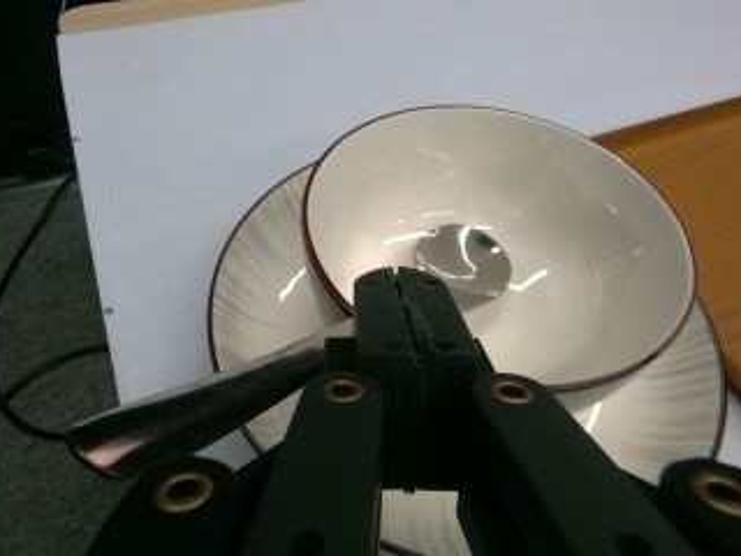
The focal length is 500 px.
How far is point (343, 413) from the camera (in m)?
0.068
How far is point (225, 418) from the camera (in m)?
0.087
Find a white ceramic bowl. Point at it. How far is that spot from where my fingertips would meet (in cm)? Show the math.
Where the fingertips would meet: pixel (395, 311), depth ~ 11.4 cm
White ceramic bowl: pixel (487, 167), depth ~ 19.3 cm
Ahead = object depth - fingertip depth = 19.3 - 11.4 = 7.9 cm
Right of the fingertips ~ 4.2 cm
Down from the fingertips ~ -5.0 cm
Distance = sqrt(ahead**2 + right**2 + down**2) = sqrt(7.9**2 + 4.2**2 + (-5.0)**2) = 10.2 cm
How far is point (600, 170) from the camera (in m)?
0.174
